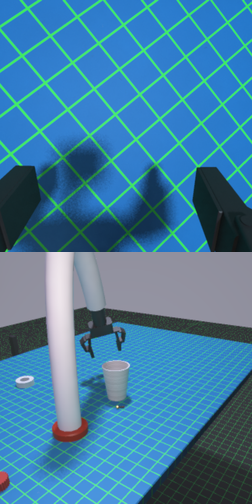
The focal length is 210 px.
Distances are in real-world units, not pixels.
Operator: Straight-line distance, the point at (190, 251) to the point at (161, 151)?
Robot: about 10.5cm
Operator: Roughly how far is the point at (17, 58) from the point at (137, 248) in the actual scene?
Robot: about 21.2cm
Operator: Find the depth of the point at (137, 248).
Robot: about 20.7cm
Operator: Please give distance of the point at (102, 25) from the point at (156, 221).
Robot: about 20.1cm
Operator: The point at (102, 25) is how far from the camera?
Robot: about 21.0cm
